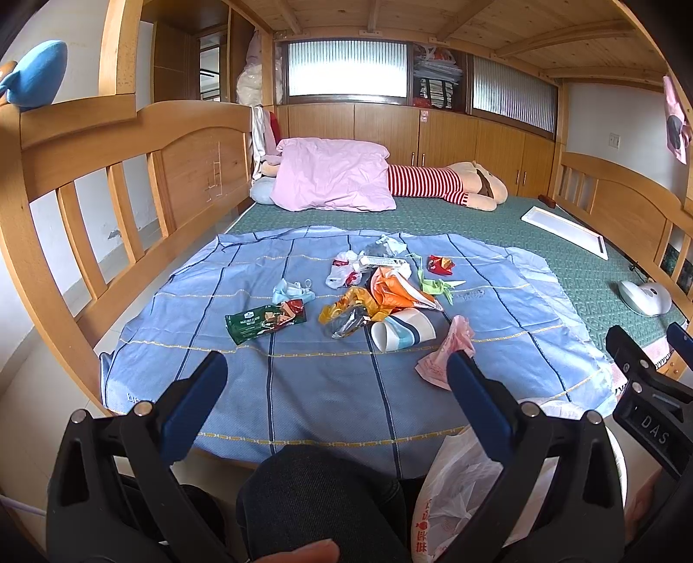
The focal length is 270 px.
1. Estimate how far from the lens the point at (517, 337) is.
42.5cm
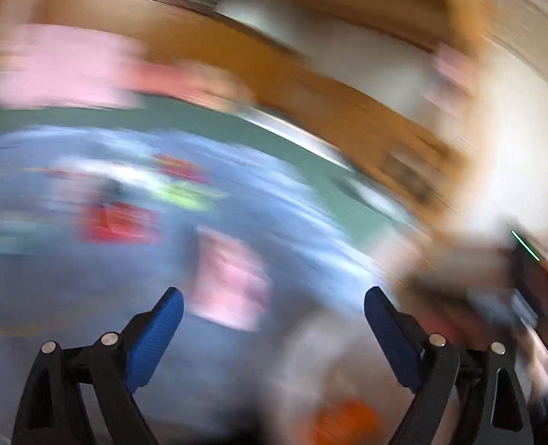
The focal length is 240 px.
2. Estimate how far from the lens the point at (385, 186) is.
140.3cm
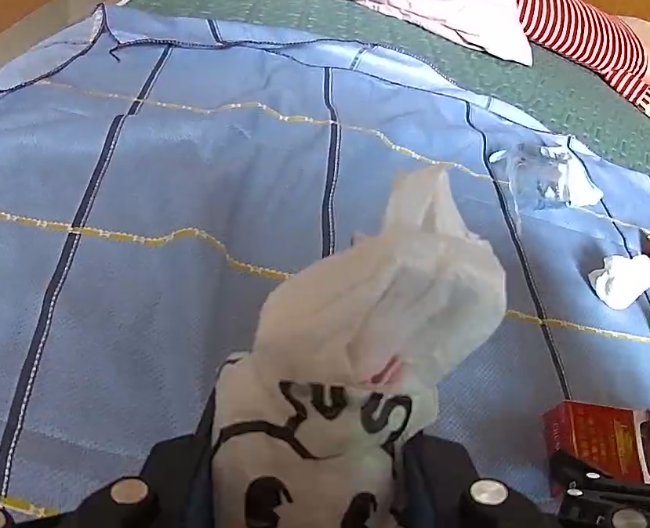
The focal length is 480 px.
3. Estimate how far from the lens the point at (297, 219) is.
30.9cm
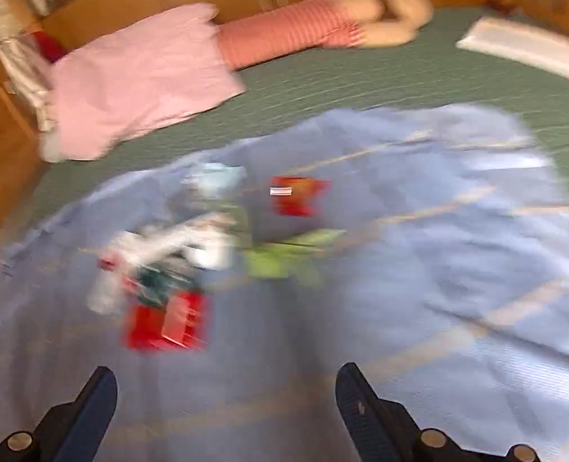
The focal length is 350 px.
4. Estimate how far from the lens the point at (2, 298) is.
49.2cm
